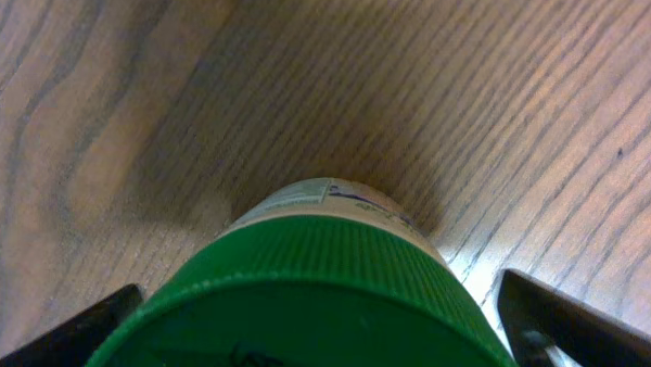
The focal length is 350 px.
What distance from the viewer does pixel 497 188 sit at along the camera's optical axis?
121mm

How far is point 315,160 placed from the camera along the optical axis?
12.3cm

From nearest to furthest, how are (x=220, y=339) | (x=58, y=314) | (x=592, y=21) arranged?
(x=220, y=339) < (x=592, y=21) < (x=58, y=314)

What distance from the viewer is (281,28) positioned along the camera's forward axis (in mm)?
118

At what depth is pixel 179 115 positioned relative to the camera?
12.4 centimetres

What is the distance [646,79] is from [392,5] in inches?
3.31

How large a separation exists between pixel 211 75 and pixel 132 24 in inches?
1.32

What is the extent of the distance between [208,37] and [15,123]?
0.269 feet

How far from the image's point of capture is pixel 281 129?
12.2 cm

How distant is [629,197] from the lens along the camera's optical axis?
119 mm

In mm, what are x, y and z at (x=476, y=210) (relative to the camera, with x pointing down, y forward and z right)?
(9, 122, 52)

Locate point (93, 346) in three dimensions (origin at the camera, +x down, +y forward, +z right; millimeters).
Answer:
(32, 67, -45)

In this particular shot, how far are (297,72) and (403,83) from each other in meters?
0.04

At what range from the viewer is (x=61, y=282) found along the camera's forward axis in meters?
0.14

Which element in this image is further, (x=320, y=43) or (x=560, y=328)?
(x=320, y=43)

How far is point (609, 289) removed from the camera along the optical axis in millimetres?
123

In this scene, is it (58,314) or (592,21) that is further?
(58,314)

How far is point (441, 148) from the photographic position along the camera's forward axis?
0.12 m

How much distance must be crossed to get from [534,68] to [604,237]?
62 mm

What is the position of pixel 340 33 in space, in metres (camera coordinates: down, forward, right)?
(-0.050, 0.117, 0.005)

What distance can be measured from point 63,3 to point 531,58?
16.3 centimetres

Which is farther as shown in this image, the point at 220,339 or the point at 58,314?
the point at 58,314

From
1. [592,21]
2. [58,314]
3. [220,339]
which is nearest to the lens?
[220,339]
